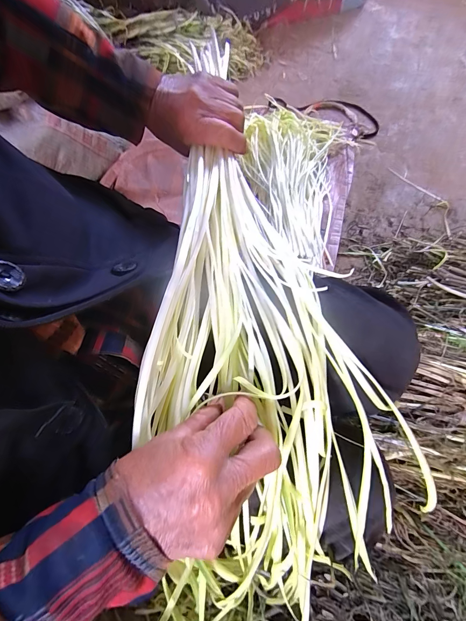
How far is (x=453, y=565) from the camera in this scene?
388mm

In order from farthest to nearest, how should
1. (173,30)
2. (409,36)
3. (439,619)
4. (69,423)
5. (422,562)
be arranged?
1. (409,36)
2. (173,30)
3. (422,562)
4. (439,619)
5. (69,423)

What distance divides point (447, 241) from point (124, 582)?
869 millimetres

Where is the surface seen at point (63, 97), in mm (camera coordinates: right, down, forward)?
(-175, -221, 328)

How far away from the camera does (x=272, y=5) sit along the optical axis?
1.214 meters

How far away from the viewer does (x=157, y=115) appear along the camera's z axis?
1.078 ft

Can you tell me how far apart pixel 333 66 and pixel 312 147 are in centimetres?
57.4

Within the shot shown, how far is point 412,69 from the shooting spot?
116.7cm

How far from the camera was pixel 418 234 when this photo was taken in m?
0.833

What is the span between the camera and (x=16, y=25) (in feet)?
0.914

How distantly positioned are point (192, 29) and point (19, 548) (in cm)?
143.5

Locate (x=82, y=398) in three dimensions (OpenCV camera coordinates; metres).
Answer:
(-0.115, 0.068, 0.240)

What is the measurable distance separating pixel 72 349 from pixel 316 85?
1.316 m

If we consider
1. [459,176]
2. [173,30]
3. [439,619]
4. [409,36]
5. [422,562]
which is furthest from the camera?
[409,36]

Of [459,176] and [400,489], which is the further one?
[459,176]

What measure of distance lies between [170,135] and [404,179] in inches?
33.19

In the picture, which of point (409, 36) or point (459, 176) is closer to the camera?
point (459, 176)

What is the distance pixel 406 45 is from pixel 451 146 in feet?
1.977

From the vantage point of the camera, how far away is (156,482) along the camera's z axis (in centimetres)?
18.9

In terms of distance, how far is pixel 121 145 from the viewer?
920 millimetres

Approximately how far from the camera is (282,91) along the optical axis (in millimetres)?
1170

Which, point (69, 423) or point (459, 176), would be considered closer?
point (69, 423)

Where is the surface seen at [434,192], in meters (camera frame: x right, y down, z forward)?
(0.597, -0.350, 0.899)
